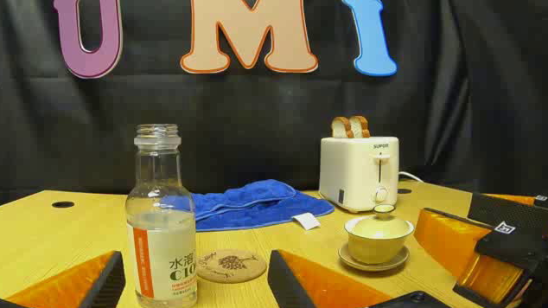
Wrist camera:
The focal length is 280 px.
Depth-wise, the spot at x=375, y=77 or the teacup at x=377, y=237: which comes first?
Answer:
teacup at x=377, y=237
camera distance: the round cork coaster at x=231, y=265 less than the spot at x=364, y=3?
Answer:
Yes.
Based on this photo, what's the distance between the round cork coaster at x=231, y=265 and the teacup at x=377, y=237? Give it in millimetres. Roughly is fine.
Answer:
174
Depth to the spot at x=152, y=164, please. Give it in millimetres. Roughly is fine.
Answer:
196
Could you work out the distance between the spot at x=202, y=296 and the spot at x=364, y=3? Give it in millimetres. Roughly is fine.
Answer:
863
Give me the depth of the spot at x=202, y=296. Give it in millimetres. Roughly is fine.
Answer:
242
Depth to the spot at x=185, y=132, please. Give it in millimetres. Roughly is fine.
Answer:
589
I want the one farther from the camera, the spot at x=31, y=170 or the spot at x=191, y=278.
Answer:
spot at x=31, y=170
